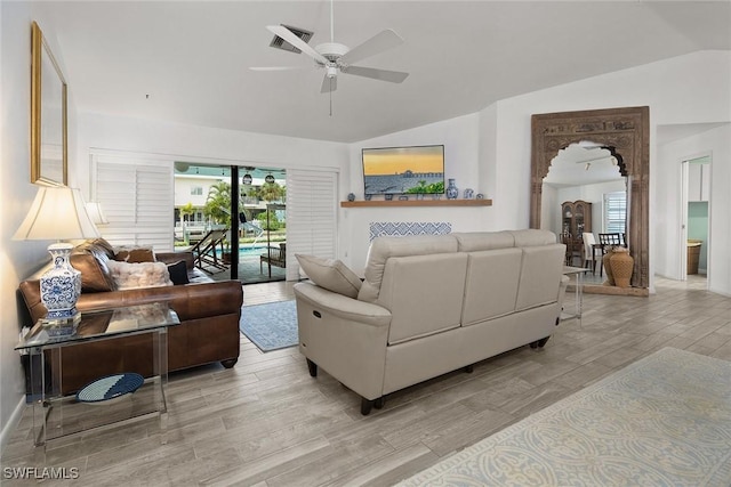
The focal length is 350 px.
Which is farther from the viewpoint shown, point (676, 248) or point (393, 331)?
point (676, 248)

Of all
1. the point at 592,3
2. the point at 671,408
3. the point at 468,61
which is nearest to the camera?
the point at 671,408

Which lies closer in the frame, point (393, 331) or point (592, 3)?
point (393, 331)

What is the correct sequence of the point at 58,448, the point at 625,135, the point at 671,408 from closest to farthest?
the point at 58,448 → the point at 671,408 → the point at 625,135

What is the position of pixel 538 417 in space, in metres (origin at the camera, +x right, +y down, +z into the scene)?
(0.96, 0.97, 1.95)

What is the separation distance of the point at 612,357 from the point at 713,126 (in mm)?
4624

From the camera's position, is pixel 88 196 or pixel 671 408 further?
pixel 88 196

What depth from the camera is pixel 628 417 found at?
196 centimetres

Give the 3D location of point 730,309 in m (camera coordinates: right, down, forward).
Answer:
(4.41, 0.80, 4.25)

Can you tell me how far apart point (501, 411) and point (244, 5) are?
347 centimetres

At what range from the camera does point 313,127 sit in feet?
18.9

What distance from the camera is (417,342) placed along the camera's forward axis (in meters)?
2.07

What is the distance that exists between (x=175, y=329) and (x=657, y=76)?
6.65 m

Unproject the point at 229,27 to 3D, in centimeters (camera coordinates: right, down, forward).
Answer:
(-120, -189, 308)

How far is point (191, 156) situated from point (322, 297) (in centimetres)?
419

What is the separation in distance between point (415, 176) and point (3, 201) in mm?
5262

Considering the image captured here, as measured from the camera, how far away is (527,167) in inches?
221

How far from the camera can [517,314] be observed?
2.67 m

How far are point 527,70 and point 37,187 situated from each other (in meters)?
5.23

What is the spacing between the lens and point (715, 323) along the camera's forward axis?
3723 millimetres

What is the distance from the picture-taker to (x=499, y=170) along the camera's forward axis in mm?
5508

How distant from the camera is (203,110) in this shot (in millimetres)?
4758

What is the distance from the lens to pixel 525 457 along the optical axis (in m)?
1.64
